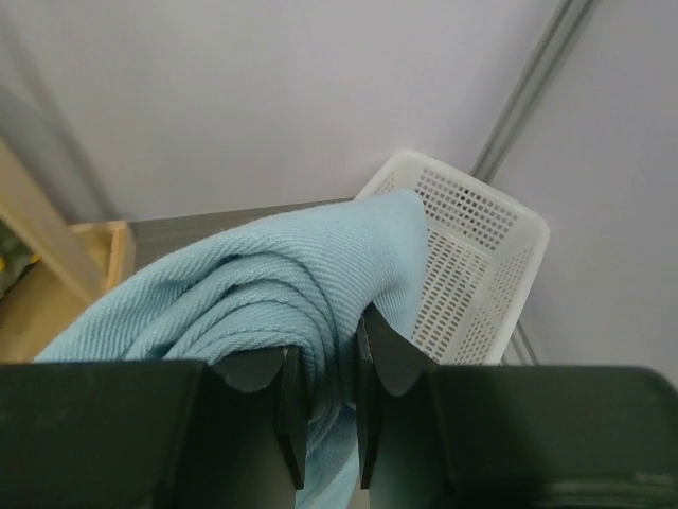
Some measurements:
[INFO] dist point (537, 160) to point (255, 373) (inches): 25
[INFO] dist point (273, 173) to point (216, 151) (inches): 4
[INFO] dist point (381, 456) to point (209, 93) (inches): 21
